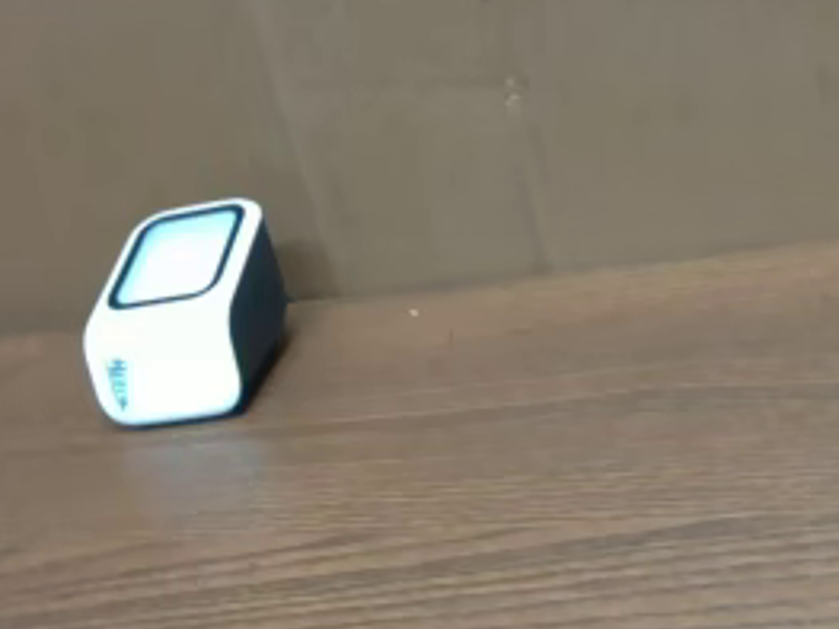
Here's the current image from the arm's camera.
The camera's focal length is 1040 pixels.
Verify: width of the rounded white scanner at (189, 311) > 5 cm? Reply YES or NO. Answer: YES
